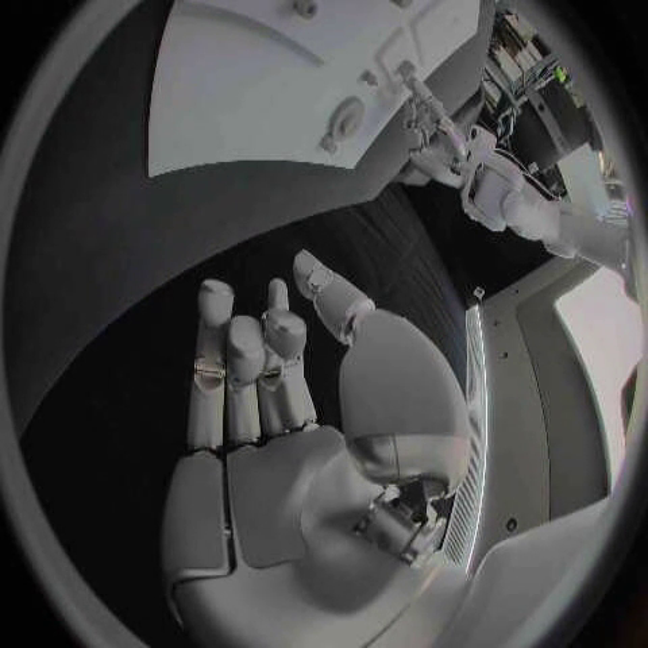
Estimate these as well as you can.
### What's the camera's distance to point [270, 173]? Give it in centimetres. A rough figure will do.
I'd estimate 22 centimetres.

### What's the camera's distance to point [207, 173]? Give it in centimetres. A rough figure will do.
I'd estimate 15 centimetres.

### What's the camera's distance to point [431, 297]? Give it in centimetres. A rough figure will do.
I'd estimate 192 centimetres.

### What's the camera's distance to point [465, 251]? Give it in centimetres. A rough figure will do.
I'd estimate 240 centimetres.

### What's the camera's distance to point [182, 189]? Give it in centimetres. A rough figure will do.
I'd estimate 14 centimetres.

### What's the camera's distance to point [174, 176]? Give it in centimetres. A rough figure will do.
I'd estimate 12 centimetres.

